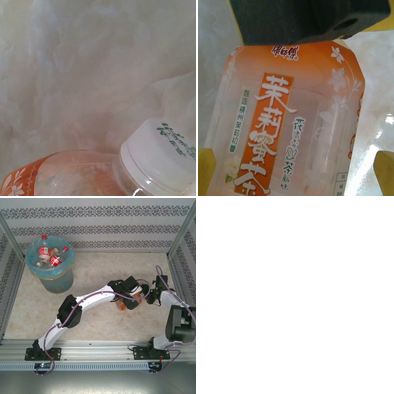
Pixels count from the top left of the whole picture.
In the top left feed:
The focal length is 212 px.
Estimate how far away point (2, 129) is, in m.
0.225
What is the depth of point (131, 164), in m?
0.086
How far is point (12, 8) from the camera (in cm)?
17.9
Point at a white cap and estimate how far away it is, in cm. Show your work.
Pixel: (163, 158)
Edge pixels: (134, 132), (188, 186)
Size in pixels = √((188 - 134)² + (186 - 132)²) = 76 px
Real size ≈ 3.0 cm
Depth = focal length × real size / size in pixels = 212 × 3.0 / 76 = 8.4 cm
